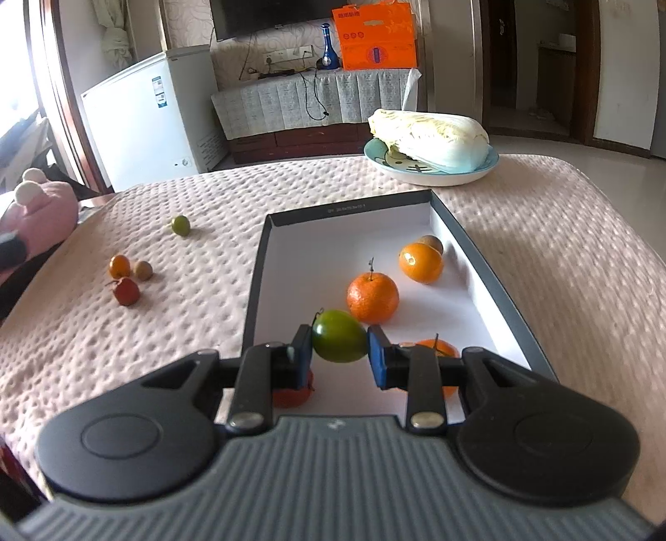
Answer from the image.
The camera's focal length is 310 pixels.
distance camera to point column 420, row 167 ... 0.44 metres
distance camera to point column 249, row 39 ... 1.69 metres
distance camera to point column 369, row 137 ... 1.68 metres
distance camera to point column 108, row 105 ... 1.39 metres
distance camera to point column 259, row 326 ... 0.21 metres
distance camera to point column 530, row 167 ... 0.42 metres
